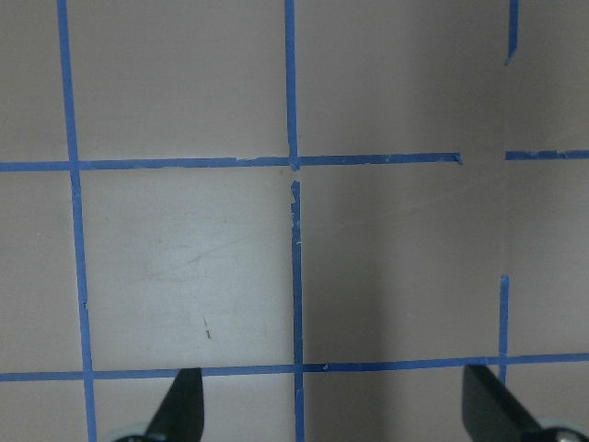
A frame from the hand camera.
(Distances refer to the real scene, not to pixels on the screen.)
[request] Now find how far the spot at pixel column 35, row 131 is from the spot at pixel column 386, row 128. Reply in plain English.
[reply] The distance is about 38.2 centimeters.
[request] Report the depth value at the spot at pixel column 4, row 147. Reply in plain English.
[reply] Looks like 46.2 centimeters.
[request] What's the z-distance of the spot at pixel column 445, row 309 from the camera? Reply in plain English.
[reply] The spot at pixel column 445, row 309 sits about 49.4 centimeters away.
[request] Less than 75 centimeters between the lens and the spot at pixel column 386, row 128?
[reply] Yes.
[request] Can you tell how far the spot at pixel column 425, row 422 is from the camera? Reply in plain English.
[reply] 50.8 centimeters from the camera.
